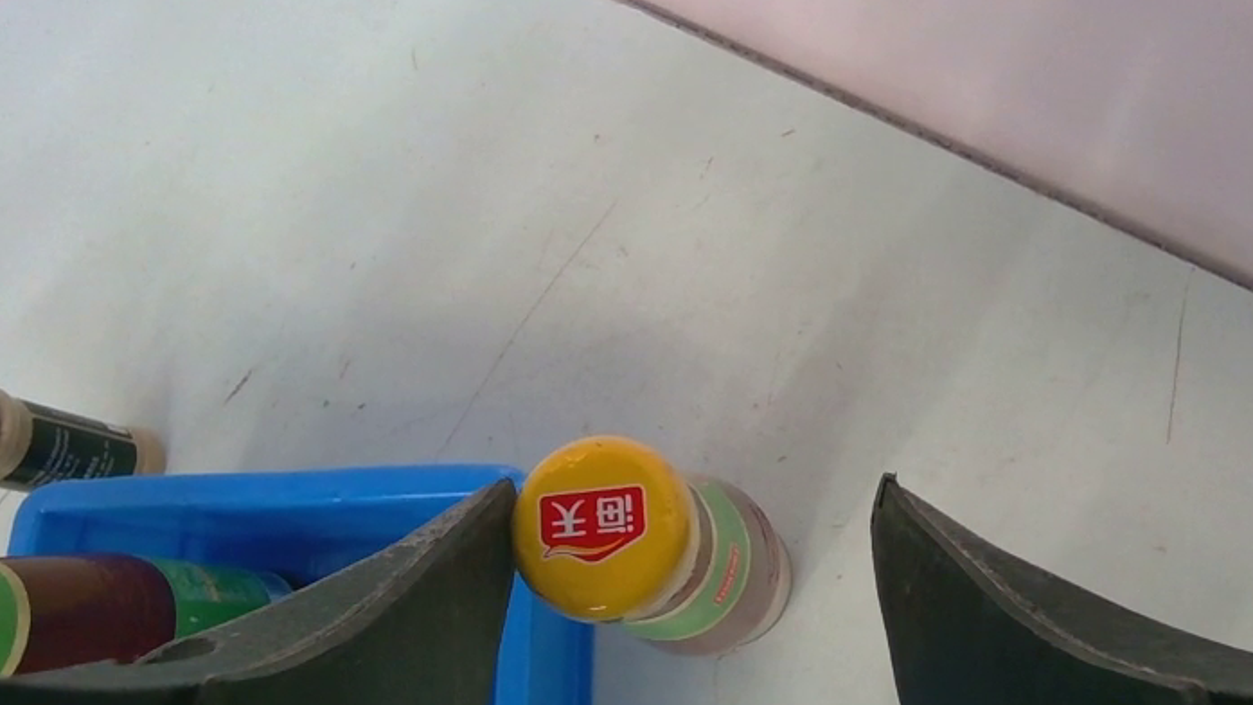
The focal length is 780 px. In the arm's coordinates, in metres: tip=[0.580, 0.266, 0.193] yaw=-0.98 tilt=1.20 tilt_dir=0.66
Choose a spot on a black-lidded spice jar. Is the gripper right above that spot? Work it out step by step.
Black-lidded spice jar: at (8, 443)
Spot straight below the gripper: (692, 503)
Offset right in the image ~ -0.291 m
Offset up in the image ~ 0.051 m
Image right, in the arm's axes = (cos(yaw), sin(yaw)) = (cos(-0.98), sin(-0.98)) = (0.557, -0.830)
Image up, in the arm's axes = (-sin(yaw), cos(yaw)) = (0.830, 0.557)
Move = offset right * image right + offset up * image up = -0.291 * (0.557, -0.830) + 0.051 * (0.830, 0.557) = (-0.120, 0.270) m
Target = tip + move = (0.580, 0.266) + (-0.120, 0.270) = (0.460, 0.536) m
Distance to move = sqrt((-0.120)**2 + 0.270**2) = 0.295 m
Lined up (within 0.02 m)? 0.295 >= 0.02, so no
